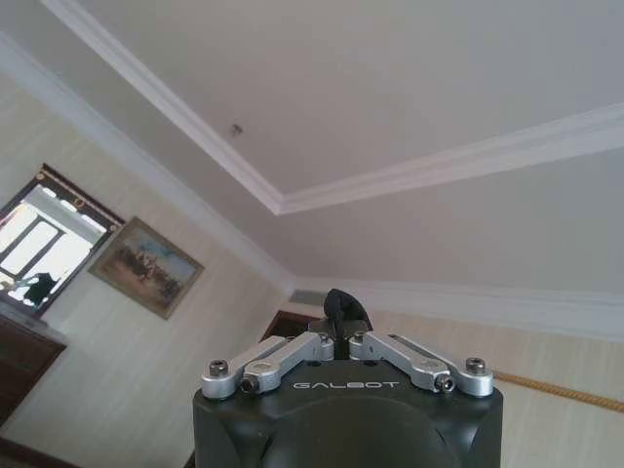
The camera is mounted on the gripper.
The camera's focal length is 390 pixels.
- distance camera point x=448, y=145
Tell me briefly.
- Close to 1.80 meters.
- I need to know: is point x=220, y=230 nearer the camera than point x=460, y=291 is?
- No.
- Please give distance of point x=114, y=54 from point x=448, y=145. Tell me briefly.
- Best guess: 2.13 meters.
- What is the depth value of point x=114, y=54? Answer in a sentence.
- That's 2.43 meters.
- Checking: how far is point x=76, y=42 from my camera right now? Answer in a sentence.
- It's 2.42 meters away.
